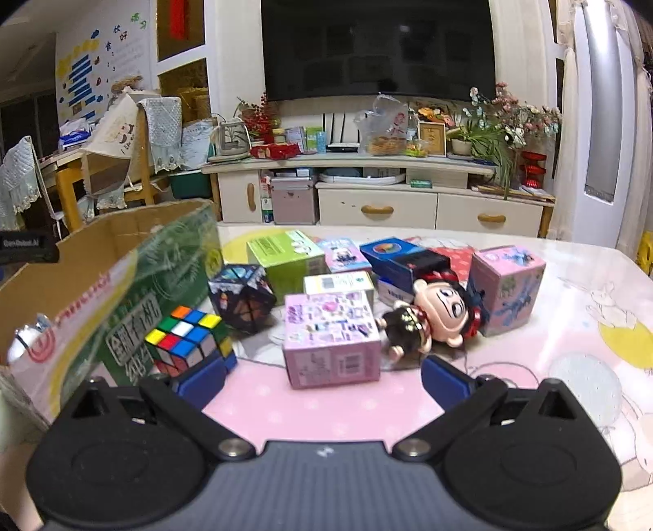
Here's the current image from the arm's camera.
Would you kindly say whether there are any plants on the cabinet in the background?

Yes, there are plants on the cabinet.

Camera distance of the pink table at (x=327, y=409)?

The depth is 20.0 centimetres.

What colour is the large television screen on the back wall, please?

Black

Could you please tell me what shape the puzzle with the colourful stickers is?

It is a cube.

